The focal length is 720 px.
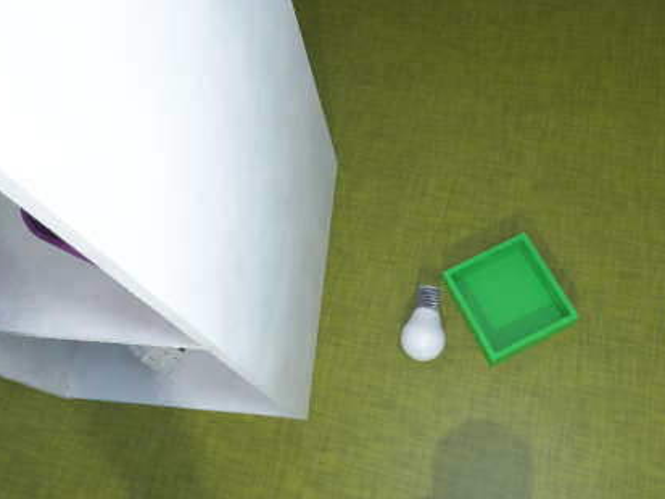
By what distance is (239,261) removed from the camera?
1.608 ft

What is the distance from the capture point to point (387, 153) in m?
0.859

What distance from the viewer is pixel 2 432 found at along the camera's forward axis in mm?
803

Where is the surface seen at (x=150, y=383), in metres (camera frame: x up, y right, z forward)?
(-0.145, -0.197, 0.787)

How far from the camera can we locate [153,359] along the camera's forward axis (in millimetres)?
740

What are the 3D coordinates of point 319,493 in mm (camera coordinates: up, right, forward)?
(-245, -13, 733)

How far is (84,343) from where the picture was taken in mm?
815

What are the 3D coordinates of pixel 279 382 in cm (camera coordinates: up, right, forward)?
(-11.4, -4.6, 62.7)

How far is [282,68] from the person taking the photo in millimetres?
577

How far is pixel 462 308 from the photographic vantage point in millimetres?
741

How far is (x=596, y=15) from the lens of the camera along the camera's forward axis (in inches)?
34.98

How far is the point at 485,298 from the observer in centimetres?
77.6

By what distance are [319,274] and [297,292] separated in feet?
0.364
